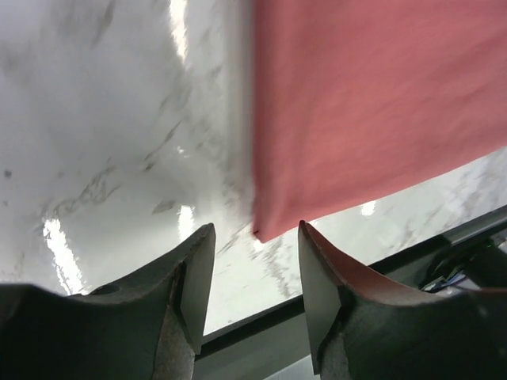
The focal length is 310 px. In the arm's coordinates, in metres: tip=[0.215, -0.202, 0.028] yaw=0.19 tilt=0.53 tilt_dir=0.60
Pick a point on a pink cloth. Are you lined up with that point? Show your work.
Pink cloth: pixel (381, 94)
Going straight down, the gripper lands at: (233, 201)
Gap right in the image: about 0.080 m
Gap up in the image: about 0.047 m
Image right, in the arm's axes = (cos(yaw), sin(yaw)) = (cos(0.19), sin(0.19)) = (0.982, 0.189)
Image up, in the arm's axes = (-sin(yaw), cos(yaw)) = (-0.189, 0.982)
Move = gap right * image right + gap up * image up = 0.080 * (0.982, 0.189) + 0.047 * (-0.189, 0.982) = (0.070, 0.061) m
Target = tip + move = (0.215, -0.202) + (0.070, 0.061) = (0.285, -0.141) m
Length of the move = sqrt(0.070^2 + 0.061^2) = 0.093 m
Lined up (within 0.02 m)? 0.093 >= 0.02, so no
